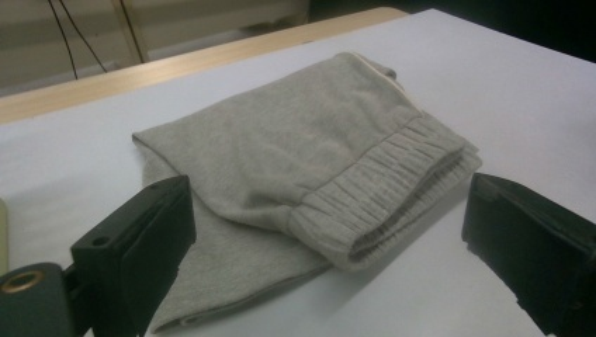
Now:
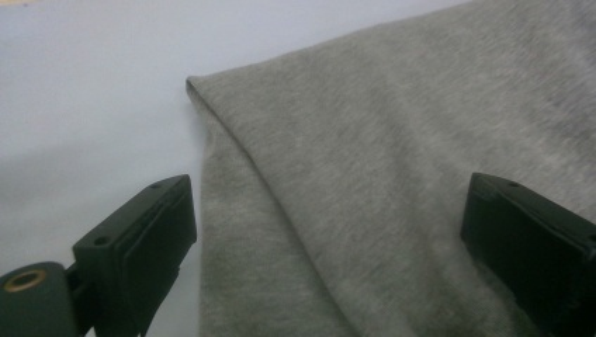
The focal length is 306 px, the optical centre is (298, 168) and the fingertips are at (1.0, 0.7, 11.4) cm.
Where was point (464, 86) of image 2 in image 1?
[274, 114]
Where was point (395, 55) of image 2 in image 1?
[239, 107]
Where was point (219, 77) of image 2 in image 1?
[147, 129]
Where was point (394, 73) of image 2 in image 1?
[237, 114]
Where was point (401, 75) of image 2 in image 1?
[241, 114]
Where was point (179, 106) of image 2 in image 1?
[127, 150]
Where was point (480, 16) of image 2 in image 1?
[283, 83]
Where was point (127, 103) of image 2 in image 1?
[97, 153]
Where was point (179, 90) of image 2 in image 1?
[126, 142]
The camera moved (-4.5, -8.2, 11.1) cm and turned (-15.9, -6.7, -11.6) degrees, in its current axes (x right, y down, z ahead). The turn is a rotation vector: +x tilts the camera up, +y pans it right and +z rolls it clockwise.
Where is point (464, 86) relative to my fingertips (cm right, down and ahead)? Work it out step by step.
Match in image 1: (274, 114)
Lens distortion: small
Without the rotation = (274, 114) rotated by (15.9, 6.7, 11.6) degrees = (331, 19)
Shift in x = 331 - 464 = -133 px
Pixels from centre = 331 - 298 = 33 px
Depth = (focal length * move right - pixels from centre * move ahead) / shift = (306 * (-4.5) - 33 * 11.1) / (-133) = (-1377 - 366.3) / (-133) = -1743.3 / (-133) = 13.1 cm
Right of the camera = (x - centre x) * depth / focal length = (464 - 298) * 13.1 / 306 = 7.1 cm
Down from the camera = (y - centre y) * depth / focal length = (86 - 168) * 13.1 / 306 = -3.5 cm
From the fingertips = (right, down, depth) - fingertips = (7.1, -3.5, 13.1) - (1.0, 0.7, 11.4) = (6.1, -4.2, 1.7) cm
Is that point where the fingertips would close? no
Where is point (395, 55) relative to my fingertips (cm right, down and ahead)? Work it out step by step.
Match in image 1: (239, 107)
Lens distortion: small
Without the rotation = (239, 107) rotated by (15.9, 6.7, 11.6) degrees = (295, 5)
Shift in x = 295 - 395 = -100 px
Pixels from centre = 295 - 298 = -3 px
Depth = (focal length * move right - pixels from centre * move ahead) / shift = (306 * (-4.5) - (-3) * 11.1) / (-100) = (-1377 - (-33.3)) / (-100) = -1343.7 / (-100) = 13.4 cm
Right of the camera = (x - centre x) * depth / focal length = (395 - 298) * 13.4 / 306 = 4.2 cm
Down from the camera = (y - centre y) * depth / focal length = (55 - 168) * 13.4 / 306 = -4.9 cm
From the fingertips = (right, down, depth) - fingertips = (4.2, -4.9, 13.4) - (1.0, 0.7, 11.4) = (3.2, -5.6, 2.0) cm
Is that point where the fingertips would close? no
